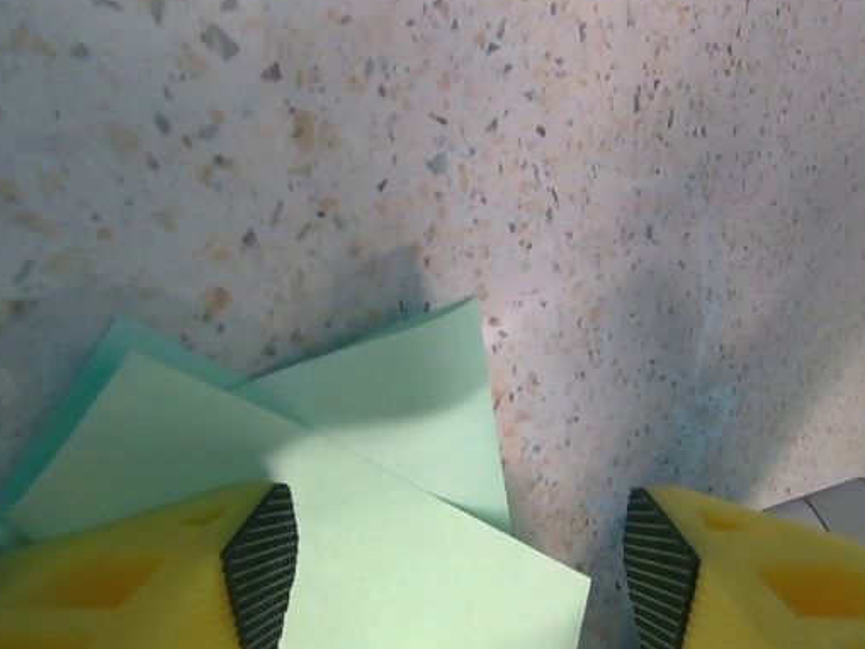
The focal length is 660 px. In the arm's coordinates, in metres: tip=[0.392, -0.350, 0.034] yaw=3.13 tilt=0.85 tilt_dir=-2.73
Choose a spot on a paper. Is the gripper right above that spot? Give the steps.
Paper: pixel (410, 588)
Going straight down, the gripper lands at: (375, 472)
Offset right in the picture ≈ 0.007 m
Offset up in the picture ≈ -0.024 m
Picture right, in the arm's axes = (cos(yaw), sin(yaw)) = (cos(3.13), sin(3.13)) = (-1.000, 0.012)
Picture up, in the arm's axes = (-sin(yaw), cos(yaw)) = (-0.012, -1.000)
Move = offset right × picture right + offset up × picture up = 0.007 × (-1.000, 0.012) + (-0.024) × (-0.012, -1.000) = (-0.007, 0.024) m
New position = tip + move = (0.392, -0.350) + (-0.007, 0.024) = (0.385, -0.326) m
Distance to move = √((-0.007)² + 0.024²) = 0.025 m
Lined up (within 0.02 m)? 0.025 ≥ 0.02, so no
